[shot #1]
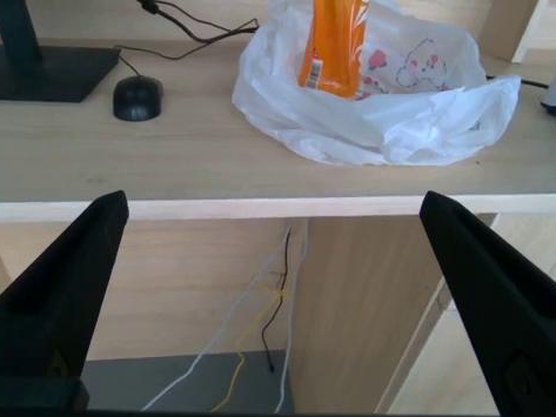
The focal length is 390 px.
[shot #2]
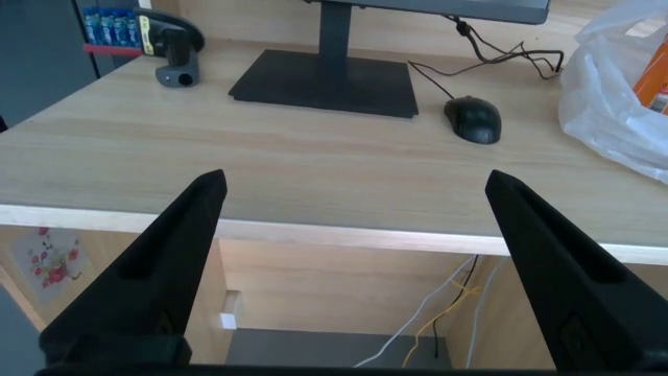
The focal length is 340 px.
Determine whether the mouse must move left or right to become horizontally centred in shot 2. left
